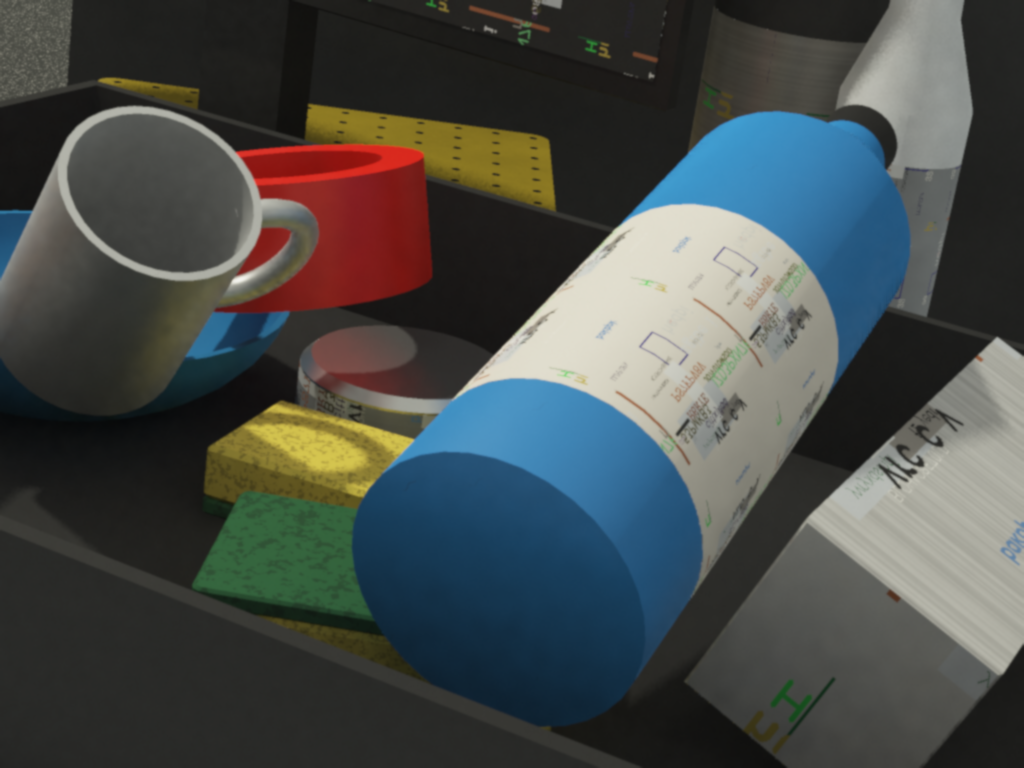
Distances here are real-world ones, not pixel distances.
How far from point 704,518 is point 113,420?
32.1 cm

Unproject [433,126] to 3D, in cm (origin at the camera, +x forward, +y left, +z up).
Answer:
(130.9, 4.9, 16.2)

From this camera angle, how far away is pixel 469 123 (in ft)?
4.597

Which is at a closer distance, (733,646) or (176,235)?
(733,646)

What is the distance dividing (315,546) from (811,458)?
29.8cm

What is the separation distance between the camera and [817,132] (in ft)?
2.297

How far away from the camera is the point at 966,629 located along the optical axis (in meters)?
0.588

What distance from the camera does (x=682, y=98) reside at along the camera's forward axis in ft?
4.464

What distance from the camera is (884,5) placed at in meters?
0.953

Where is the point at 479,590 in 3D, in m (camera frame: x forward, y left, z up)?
(0.559, 0.009, -0.056)

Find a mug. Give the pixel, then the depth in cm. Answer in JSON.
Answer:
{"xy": [157, 217], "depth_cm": 74.5}

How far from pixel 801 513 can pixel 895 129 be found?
0.630 feet

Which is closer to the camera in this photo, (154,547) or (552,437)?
(552,437)

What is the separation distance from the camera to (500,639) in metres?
0.564

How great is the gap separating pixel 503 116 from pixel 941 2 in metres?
0.528

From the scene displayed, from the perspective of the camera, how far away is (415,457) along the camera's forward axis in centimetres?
54.5

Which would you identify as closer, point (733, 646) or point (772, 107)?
point (733, 646)

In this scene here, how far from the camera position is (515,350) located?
590 mm
